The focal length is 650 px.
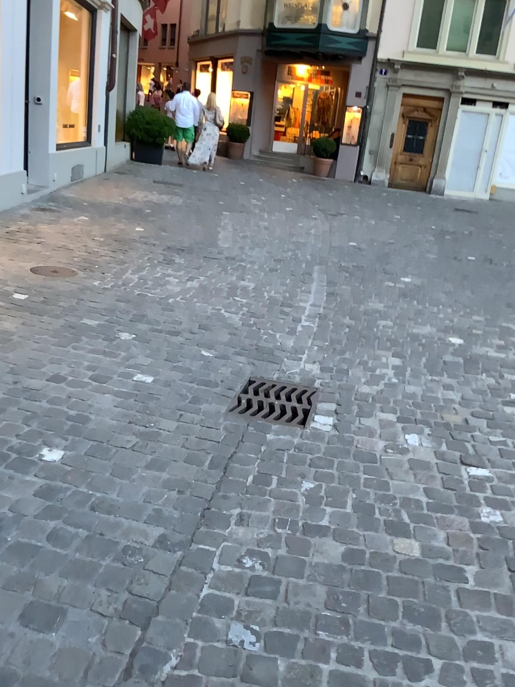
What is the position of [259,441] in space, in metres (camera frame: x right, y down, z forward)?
(0.01, 0.41, 2.74)

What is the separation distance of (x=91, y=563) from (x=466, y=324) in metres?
3.47

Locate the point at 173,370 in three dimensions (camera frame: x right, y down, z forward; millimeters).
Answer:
(-428, 140, 3342)

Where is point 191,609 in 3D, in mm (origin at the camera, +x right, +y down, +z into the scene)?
(-176, 714, 1783)

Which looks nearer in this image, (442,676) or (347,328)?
(442,676)

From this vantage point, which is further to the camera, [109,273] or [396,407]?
[109,273]

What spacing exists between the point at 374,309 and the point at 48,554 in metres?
3.37

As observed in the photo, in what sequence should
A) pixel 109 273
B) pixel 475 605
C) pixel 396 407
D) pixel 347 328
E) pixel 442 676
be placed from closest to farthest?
pixel 442 676 < pixel 475 605 < pixel 396 407 < pixel 347 328 < pixel 109 273

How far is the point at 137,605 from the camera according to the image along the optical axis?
176cm

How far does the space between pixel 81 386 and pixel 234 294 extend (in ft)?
6.55

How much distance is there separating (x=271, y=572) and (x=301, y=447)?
82 centimetres

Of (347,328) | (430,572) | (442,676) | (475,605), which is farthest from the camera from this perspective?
(347,328)

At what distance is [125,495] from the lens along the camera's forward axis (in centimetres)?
223

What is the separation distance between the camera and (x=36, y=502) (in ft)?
6.95

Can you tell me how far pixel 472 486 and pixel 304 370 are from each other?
50.3 inches

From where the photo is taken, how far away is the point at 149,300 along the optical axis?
14.5 ft

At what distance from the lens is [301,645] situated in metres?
1.69

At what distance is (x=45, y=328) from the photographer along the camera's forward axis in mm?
3640

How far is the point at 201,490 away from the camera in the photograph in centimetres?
234

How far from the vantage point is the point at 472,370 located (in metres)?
3.77

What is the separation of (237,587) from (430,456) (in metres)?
1.18

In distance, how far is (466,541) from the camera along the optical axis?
7.11 feet

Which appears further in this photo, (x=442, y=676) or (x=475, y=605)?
(x=475, y=605)
